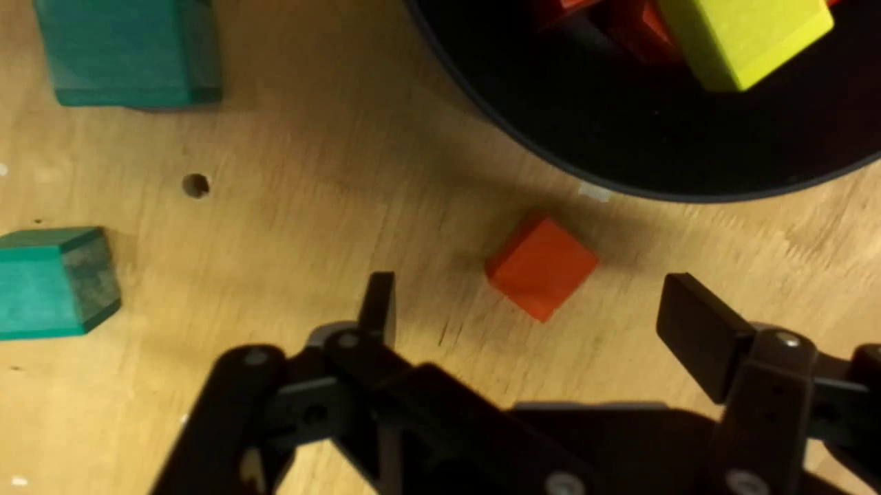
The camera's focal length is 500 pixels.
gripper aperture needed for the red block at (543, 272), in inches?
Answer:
Around 1.2 in, I'd say.
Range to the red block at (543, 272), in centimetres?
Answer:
About 18.5 cm.
